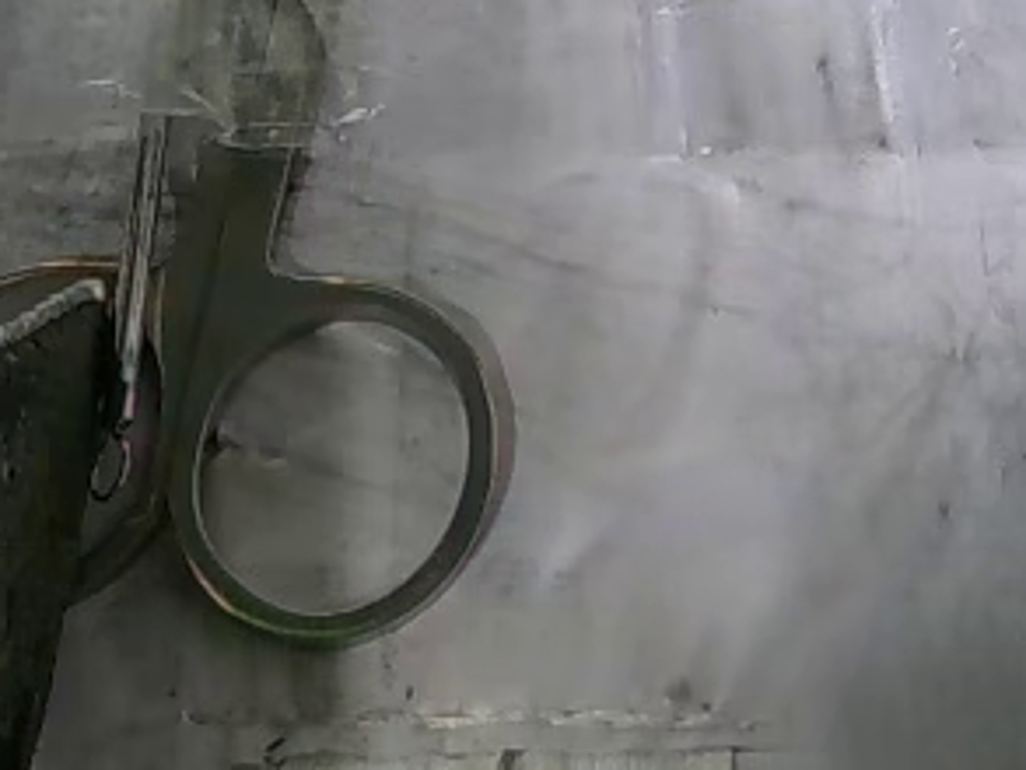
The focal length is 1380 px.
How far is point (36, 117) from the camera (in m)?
0.118
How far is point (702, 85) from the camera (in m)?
0.123
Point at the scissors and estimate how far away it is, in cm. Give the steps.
Pixel: (225, 302)
Endpoints: (116, 276), (474, 322)
Apparent span = sqrt((474 - 116)**2 + (322 - 276)**2) = 361 px
Actual span ~ 2.9 cm
Depth = focal length * actual span / apparent span = 1380 * 2.9 / 361 = 11.1 cm
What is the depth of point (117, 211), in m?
0.113
